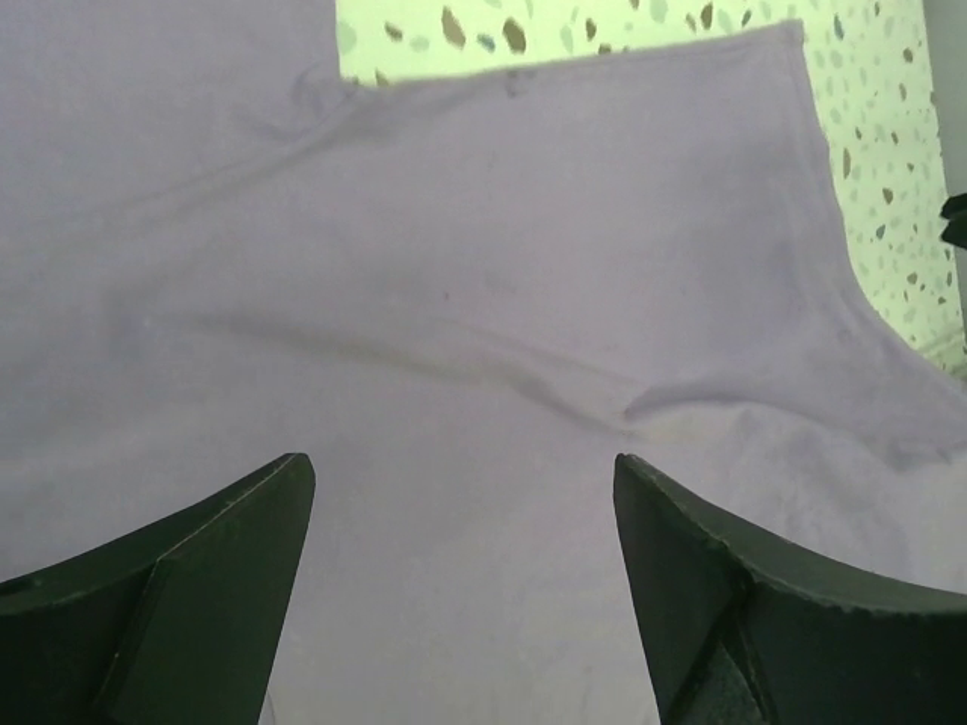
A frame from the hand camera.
Query: What's the remaining forward stroke to the fabric at pixel (458, 290)?
[A] 7.6cm
[B] 3.5cm
[C] 16.2cm
Result: C
Query: Need the left-right offset of the fabric at pixel (458, 290) wrt the fingertips.
Result: 0.9cm left
